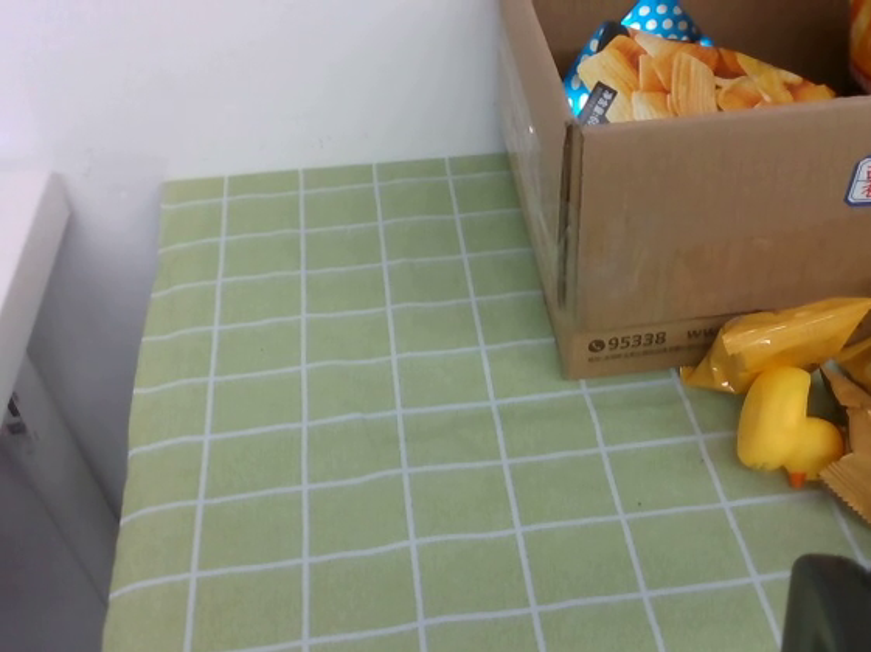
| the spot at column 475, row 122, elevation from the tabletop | 2.6 cm |
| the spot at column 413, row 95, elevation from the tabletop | 4.9 cm |
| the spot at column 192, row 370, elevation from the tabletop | 0.0 cm |
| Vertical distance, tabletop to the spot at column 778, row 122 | 15.0 cm |
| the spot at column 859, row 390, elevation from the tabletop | 2.3 cm |
